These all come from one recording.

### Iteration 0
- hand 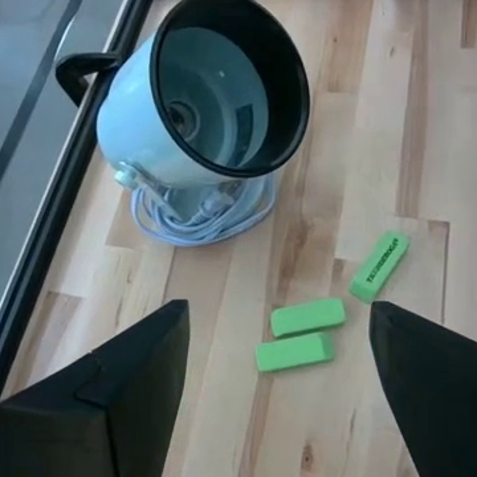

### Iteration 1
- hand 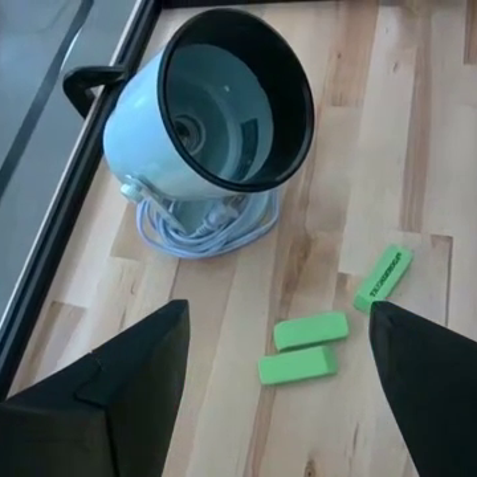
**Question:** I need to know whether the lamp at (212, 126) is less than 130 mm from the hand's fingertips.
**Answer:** No

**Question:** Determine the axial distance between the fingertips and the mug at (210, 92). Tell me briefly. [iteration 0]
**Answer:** 272 mm more.

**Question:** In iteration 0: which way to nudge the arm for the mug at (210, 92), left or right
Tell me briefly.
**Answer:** Hmm, left.

